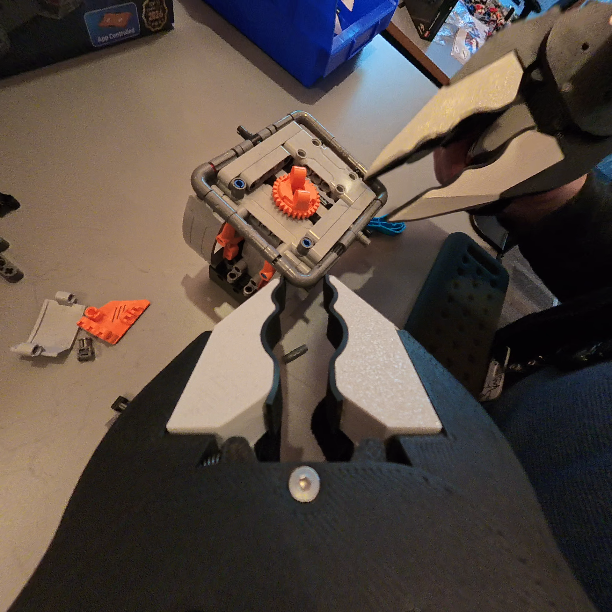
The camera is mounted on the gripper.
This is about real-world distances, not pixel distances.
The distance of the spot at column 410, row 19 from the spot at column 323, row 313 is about 1.736 meters.
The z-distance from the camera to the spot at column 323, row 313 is 0.250 meters.
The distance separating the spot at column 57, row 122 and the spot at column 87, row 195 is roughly 0.074 meters.
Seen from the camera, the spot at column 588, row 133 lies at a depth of 0.145 meters.
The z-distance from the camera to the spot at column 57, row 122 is 0.220 meters.
